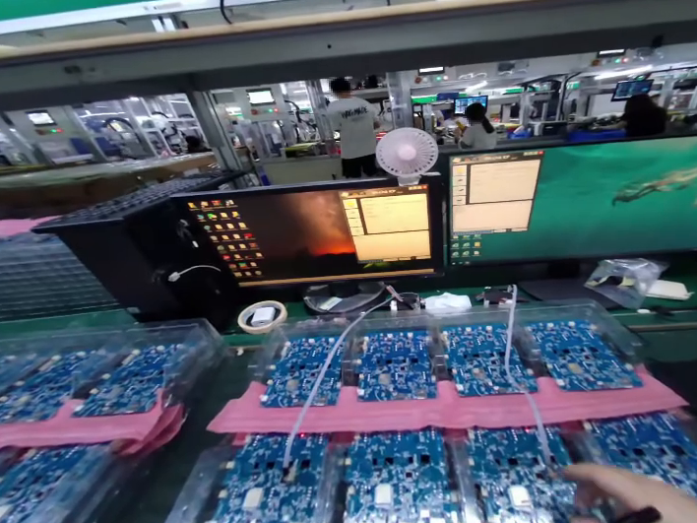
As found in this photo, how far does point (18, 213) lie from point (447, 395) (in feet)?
5.023

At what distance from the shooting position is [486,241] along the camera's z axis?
0.574m

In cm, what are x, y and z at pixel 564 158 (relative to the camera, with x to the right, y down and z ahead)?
(33.7, -21.3, 42.6)

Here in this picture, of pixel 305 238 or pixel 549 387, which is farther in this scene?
pixel 305 238

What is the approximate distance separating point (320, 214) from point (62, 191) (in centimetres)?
106.2

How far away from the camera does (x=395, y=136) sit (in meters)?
0.437

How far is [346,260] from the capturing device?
648 millimetres

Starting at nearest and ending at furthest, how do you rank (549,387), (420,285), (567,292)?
(549,387), (567,292), (420,285)

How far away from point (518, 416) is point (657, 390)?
0.189m

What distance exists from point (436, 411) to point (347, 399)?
12.1 centimetres

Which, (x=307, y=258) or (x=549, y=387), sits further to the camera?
(x=307, y=258)

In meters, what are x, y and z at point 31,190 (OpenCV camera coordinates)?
(-1.023, -0.318, 1.154)

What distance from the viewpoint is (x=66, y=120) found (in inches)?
148.93

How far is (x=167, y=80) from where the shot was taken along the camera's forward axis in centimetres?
70.1

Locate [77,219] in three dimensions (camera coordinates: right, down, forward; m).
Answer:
(-0.393, -0.088, 0.516)

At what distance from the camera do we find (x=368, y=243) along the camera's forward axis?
605mm

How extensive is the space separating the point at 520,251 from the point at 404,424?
17.08 inches

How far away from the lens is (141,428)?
0.463 metres

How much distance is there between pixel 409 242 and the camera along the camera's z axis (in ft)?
1.948

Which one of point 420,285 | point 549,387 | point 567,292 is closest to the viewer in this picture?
point 549,387

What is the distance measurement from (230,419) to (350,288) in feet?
1.233

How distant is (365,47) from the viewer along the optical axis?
1.318 feet
